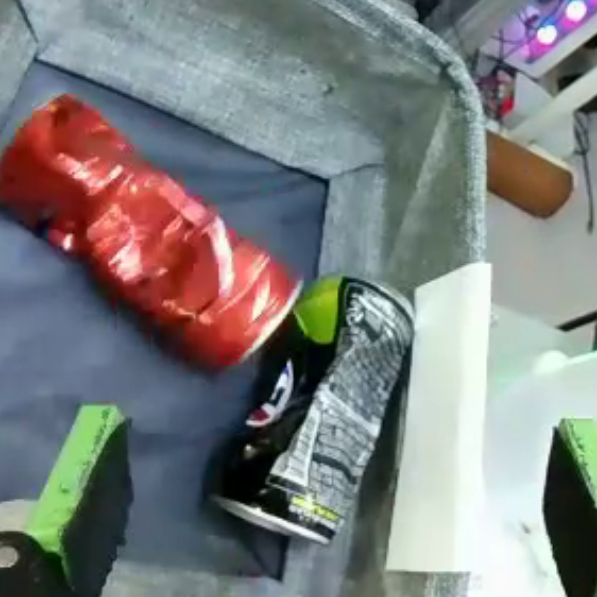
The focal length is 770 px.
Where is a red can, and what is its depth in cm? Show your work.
Position in the image: (71, 177)
Endpoints: (18, 133), (266, 336)
Span in pixels = sqrt((266 - 18)**2 + (336 - 133)**2) = 320 px
Real span ~ 12.4 cm
Depth = focal length * real span / span in pixels = 770 * 12.4 / 320 = 29.8 cm
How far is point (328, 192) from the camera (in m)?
0.397
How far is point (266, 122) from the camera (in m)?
0.381
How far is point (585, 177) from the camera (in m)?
2.010
